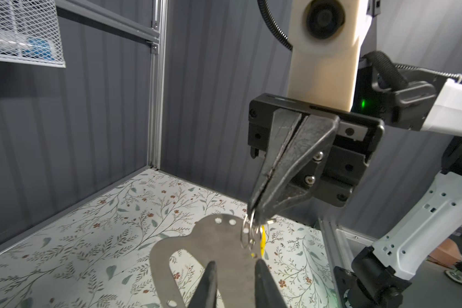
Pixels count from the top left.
- what in-plane offset gets the end effector aligned with the white basket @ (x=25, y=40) in the wrist cam view
A rough figure will do.
- left by 30 cm / up by 12 cm
